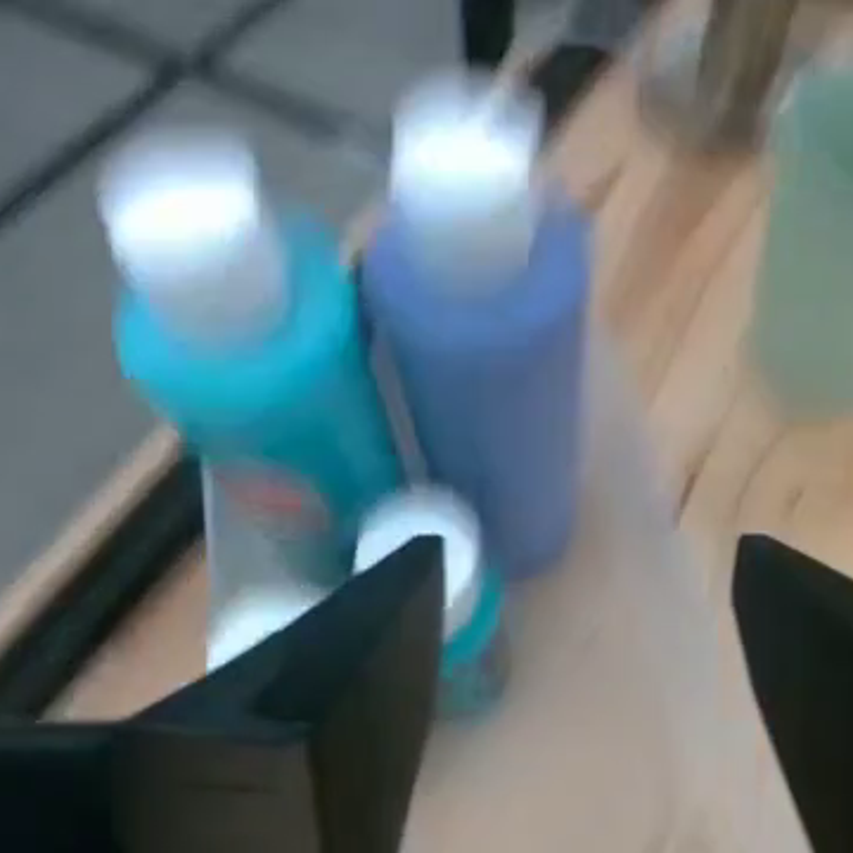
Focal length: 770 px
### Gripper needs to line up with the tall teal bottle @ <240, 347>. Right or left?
left

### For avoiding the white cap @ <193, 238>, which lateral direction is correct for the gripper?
right

